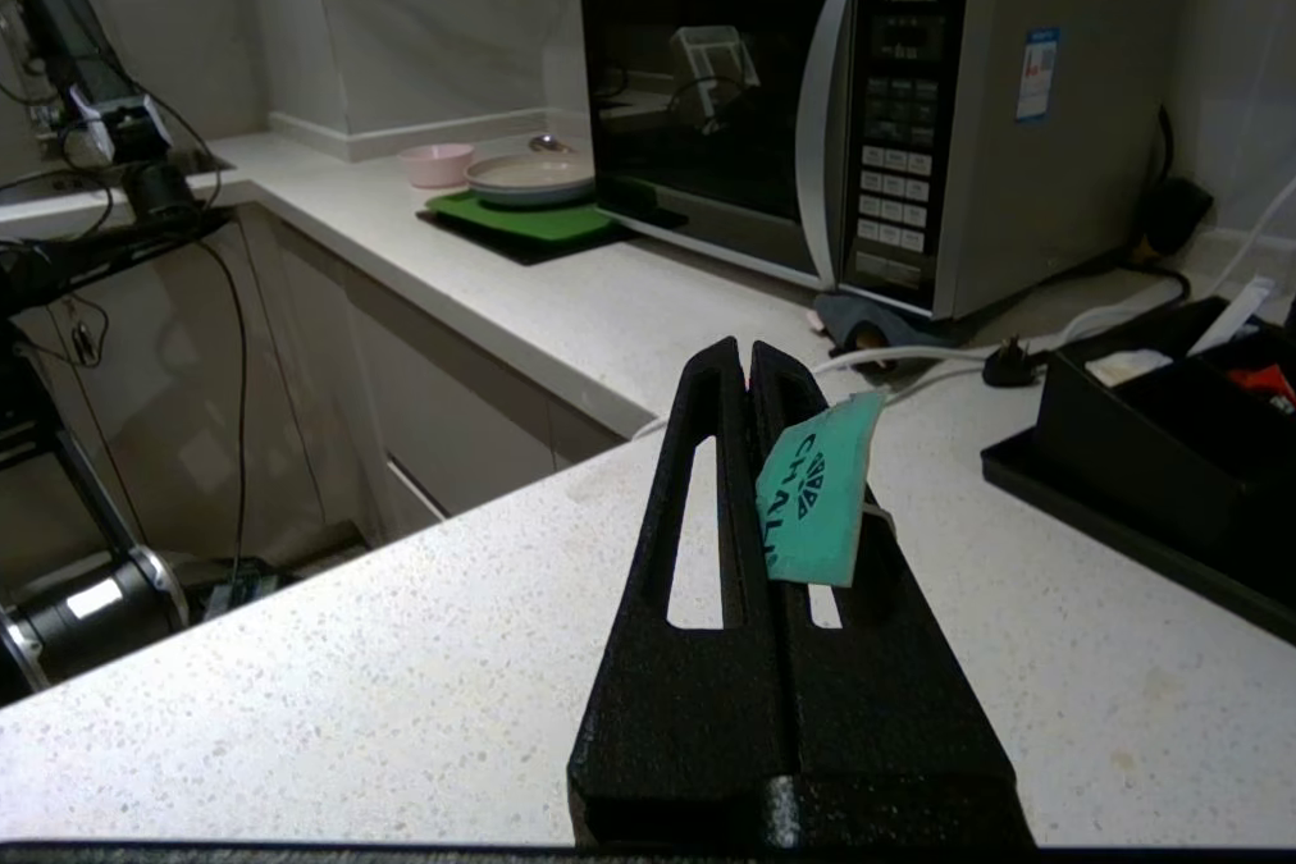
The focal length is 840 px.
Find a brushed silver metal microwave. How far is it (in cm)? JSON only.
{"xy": [874, 126], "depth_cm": 64.9}
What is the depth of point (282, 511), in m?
1.660
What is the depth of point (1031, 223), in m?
0.709
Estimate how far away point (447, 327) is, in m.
0.946
